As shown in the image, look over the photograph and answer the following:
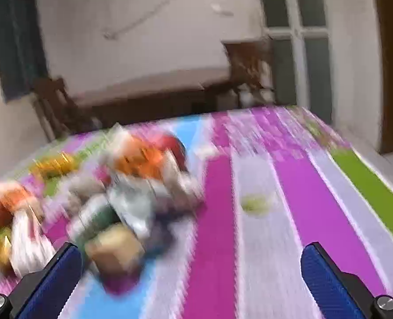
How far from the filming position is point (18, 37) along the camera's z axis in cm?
179.9

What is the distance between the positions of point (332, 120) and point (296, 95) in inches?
18.68

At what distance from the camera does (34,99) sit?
1930 millimetres

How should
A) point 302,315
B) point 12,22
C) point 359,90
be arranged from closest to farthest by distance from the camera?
1. point 302,315
2. point 12,22
3. point 359,90

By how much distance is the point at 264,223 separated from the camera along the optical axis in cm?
31.0

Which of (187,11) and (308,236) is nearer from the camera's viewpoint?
(308,236)

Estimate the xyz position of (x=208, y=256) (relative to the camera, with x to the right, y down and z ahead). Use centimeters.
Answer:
(1.2, 10.0, 26.8)

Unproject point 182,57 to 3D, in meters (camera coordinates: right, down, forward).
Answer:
(-0.126, -0.922, 2.324)

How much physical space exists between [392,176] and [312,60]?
130.0cm

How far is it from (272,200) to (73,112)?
226.8cm

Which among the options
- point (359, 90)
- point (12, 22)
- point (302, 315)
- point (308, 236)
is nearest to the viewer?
point (302, 315)

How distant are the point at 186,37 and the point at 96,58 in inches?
34.26

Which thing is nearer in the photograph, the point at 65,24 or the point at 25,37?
the point at 25,37

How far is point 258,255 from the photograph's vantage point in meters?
0.259

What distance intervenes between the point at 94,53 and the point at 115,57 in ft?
0.721

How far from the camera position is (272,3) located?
84.66 inches

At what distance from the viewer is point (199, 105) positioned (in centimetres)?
136.6

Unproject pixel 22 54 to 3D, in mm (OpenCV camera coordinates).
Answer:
(-1482, -920, 1864)

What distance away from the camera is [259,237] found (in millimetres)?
285

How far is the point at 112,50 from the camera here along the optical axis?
2.321 metres

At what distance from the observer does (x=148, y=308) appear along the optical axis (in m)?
0.209

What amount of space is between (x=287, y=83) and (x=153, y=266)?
249.5cm

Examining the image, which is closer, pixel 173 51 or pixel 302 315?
pixel 302 315
